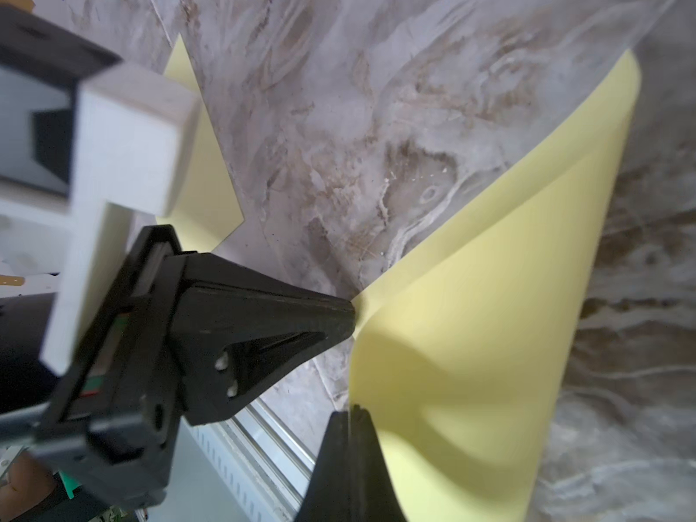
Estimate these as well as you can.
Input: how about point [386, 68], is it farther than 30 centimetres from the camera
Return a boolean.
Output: False
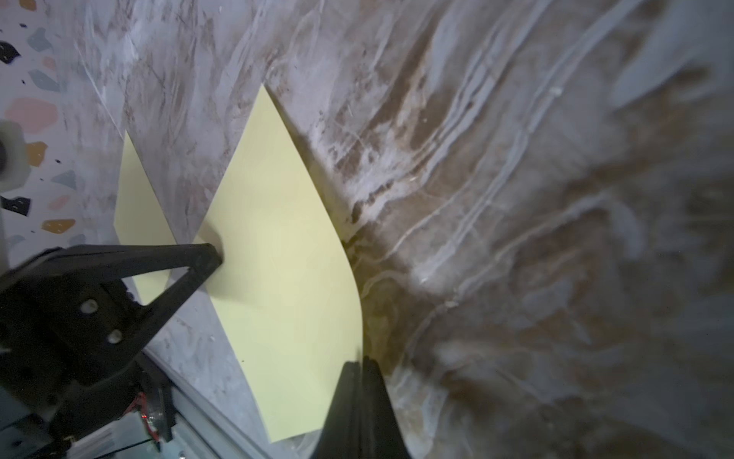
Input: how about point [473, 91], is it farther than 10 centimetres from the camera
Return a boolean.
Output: False
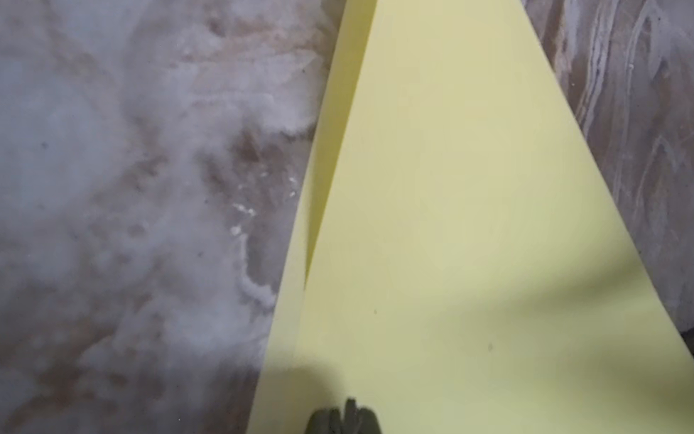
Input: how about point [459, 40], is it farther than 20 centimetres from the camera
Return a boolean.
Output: False
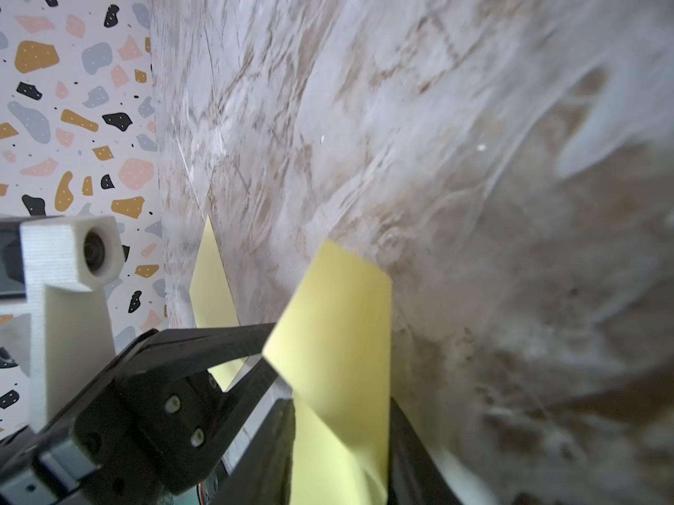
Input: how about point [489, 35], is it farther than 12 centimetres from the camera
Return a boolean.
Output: False
